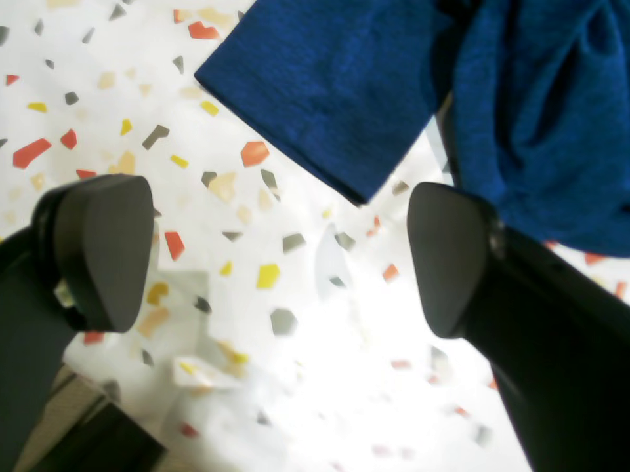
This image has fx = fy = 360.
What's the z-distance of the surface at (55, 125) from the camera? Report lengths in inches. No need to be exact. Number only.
6
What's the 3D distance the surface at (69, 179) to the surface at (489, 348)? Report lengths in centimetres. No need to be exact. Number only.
19
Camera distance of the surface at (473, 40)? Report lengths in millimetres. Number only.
164
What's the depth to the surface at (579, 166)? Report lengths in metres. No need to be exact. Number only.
0.17
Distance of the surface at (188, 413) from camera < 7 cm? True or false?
False
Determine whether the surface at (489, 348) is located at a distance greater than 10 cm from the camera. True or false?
False
